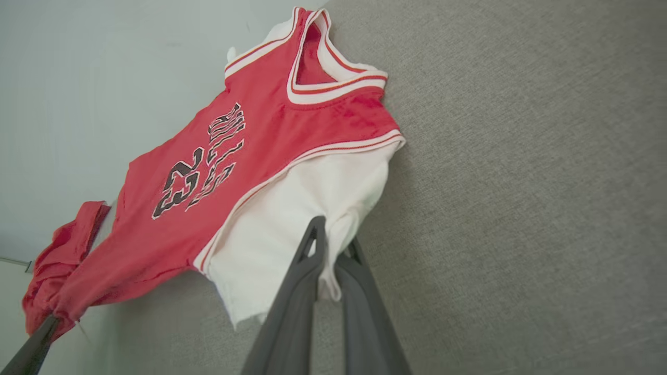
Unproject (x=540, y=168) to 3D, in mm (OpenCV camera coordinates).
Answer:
(104, -9, 127)

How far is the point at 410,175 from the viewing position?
0.160 meters

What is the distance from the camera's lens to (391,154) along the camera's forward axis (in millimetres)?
163

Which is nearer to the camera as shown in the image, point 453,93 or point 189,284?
point 453,93

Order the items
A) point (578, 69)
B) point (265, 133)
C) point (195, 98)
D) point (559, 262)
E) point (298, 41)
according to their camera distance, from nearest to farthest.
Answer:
point (559, 262) < point (578, 69) < point (265, 133) < point (298, 41) < point (195, 98)

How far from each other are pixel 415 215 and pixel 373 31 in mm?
190

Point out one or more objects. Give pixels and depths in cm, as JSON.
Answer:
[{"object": "white sleeve", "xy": [292, 203], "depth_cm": 17.0}]

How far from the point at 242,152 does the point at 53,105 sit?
75.3 cm

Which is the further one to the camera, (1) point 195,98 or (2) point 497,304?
(1) point 195,98

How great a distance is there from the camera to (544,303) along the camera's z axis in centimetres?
10.8

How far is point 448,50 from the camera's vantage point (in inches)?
7.24

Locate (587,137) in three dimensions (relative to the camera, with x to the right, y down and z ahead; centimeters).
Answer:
(12.4, -2.4, 12.0)

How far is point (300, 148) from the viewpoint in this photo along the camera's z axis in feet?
0.656

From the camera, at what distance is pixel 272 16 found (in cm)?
58.7

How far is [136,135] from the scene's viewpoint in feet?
2.424

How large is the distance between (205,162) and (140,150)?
2.182ft

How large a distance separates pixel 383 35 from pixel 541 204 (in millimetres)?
192

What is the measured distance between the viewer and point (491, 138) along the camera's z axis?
144mm
